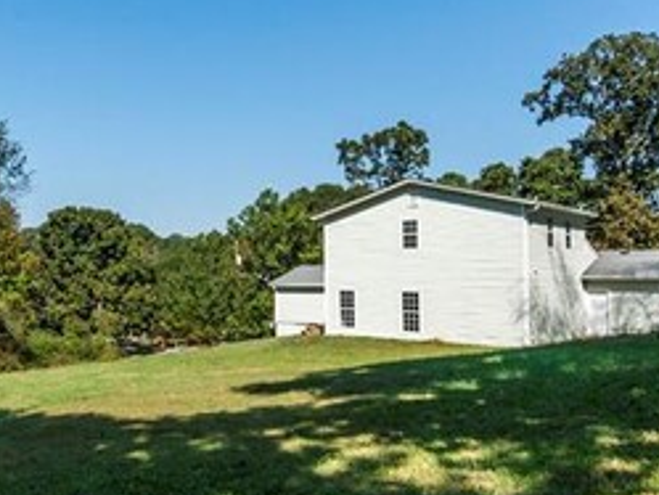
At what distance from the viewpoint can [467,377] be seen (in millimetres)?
10542

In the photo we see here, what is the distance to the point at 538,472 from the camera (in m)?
4.87

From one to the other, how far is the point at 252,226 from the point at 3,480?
30718 millimetres

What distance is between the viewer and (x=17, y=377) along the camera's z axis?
18418 millimetres

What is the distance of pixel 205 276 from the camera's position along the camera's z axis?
29.5 meters

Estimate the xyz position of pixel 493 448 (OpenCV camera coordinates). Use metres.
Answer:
(1.24, 1.61, 5.71)

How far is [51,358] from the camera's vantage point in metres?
25.1

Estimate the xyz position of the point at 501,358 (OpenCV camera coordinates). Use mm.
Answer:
(3077, 2100, 13501)

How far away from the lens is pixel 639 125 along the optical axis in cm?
3600

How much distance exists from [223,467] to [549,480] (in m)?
2.46

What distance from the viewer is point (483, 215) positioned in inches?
859

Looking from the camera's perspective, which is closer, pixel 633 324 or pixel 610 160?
pixel 633 324

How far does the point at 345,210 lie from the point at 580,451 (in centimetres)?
1910

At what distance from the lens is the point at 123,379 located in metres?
15.1

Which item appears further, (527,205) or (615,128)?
(615,128)

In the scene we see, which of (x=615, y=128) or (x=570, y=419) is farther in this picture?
(x=615, y=128)

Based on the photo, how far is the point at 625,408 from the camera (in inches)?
269

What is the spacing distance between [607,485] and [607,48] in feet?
116

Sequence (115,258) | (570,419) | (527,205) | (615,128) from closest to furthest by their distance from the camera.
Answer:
(570,419) → (527,205) → (115,258) → (615,128)

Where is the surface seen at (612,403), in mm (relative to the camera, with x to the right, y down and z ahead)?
(2665, 1527, 7159)

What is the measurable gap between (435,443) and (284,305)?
22.8 meters

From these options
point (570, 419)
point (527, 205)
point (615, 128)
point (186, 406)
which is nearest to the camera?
point (570, 419)

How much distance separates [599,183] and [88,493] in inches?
1330
